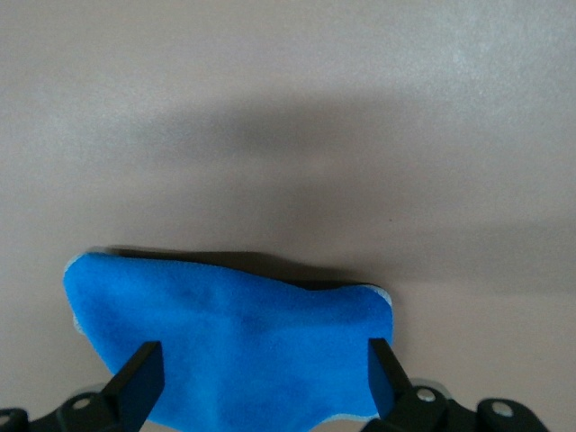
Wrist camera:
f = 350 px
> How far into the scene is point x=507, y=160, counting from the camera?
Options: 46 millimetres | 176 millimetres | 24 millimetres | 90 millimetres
176 millimetres
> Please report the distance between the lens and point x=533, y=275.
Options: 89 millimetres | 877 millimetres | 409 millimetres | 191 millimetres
191 millimetres
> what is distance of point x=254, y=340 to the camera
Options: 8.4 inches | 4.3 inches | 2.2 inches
8.4 inches
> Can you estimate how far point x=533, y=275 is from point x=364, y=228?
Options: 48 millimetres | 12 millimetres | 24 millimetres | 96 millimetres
96 millimetres
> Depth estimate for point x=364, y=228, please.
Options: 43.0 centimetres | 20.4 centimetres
20.4 centimetres
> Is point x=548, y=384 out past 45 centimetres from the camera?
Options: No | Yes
No
